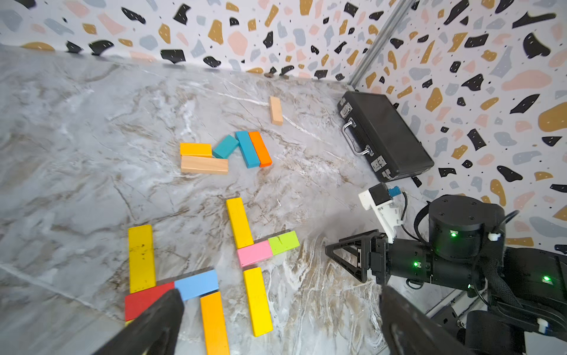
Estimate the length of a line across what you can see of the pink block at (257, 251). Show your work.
Actual size ≈ 5.8 cm
Edge pixels: (239, 258), (270, 248)
Size in the image = √((270 - 239)² + (258 - 248)²) = 33 px
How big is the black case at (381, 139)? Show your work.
Actual size ≈ 30.3 cm
Edge pixels: (346, 92), (408, 176)
Size in the image = √((408 - 346)² + (176 - 92)²) = 104 px
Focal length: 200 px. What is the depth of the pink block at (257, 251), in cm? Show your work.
Depth = focal length · actual size / size in the image = 200 · 5.8 / 33 = 35.2 cm
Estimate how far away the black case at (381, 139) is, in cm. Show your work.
Depth = focal length · actual size / size in the image = 200 · 30.3 / 104 = 58.3 cm
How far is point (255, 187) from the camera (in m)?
0.431
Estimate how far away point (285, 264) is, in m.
0.377
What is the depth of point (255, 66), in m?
0.634
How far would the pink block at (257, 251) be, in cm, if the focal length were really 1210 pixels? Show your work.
Depth = focal length · actual size / size in the image = 1210 · 5.8 / 33 = 212.7 cm
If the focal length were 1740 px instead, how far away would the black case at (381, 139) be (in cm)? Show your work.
Depth = focal length · actual size / size in the image = 1740 · 30.3 / 104 = 506.9 cm
